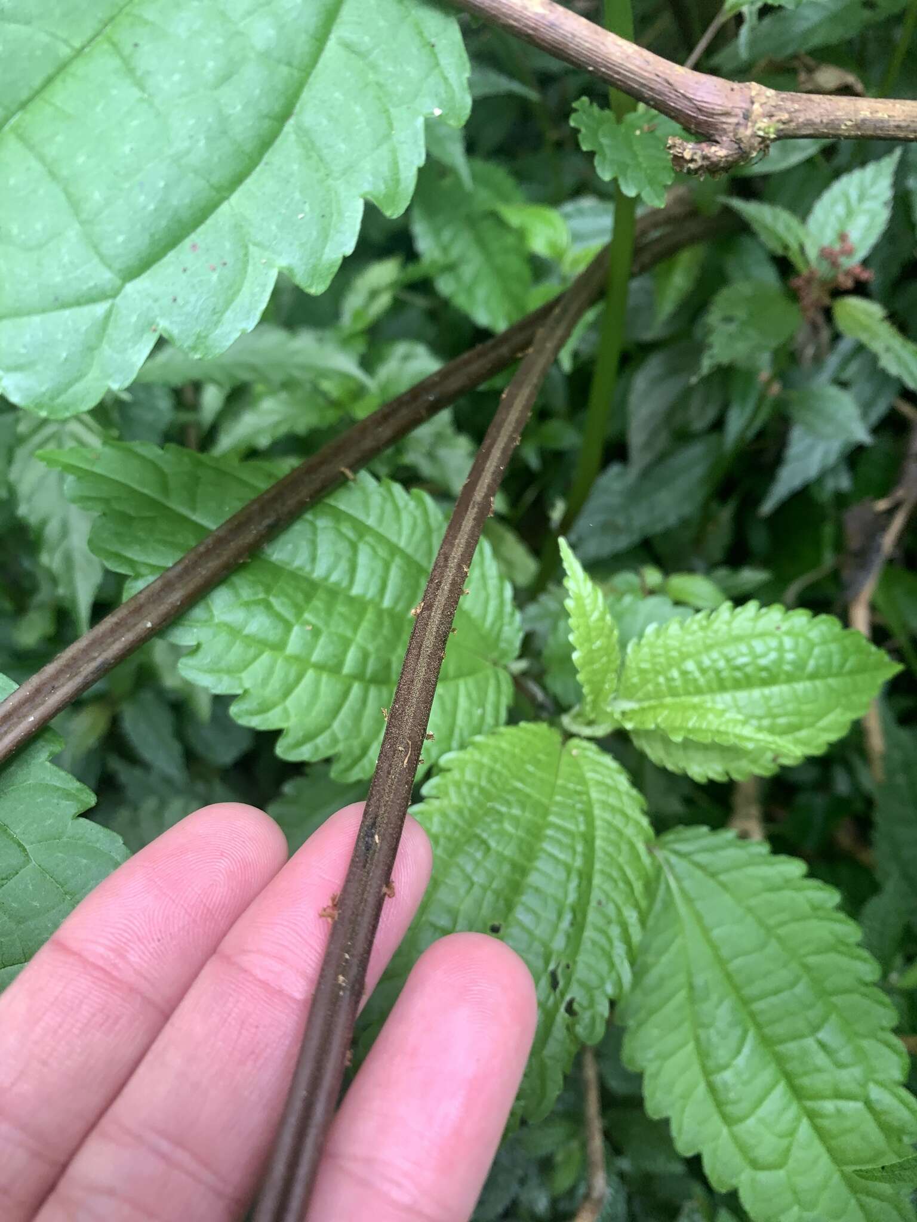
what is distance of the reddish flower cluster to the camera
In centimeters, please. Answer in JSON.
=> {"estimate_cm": 23.0}
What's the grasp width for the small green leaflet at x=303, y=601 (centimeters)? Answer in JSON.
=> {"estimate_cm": 4.8}
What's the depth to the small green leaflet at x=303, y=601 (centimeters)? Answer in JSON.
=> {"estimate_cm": 18.0}
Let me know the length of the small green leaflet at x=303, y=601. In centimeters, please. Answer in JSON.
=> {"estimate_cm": 9.0}
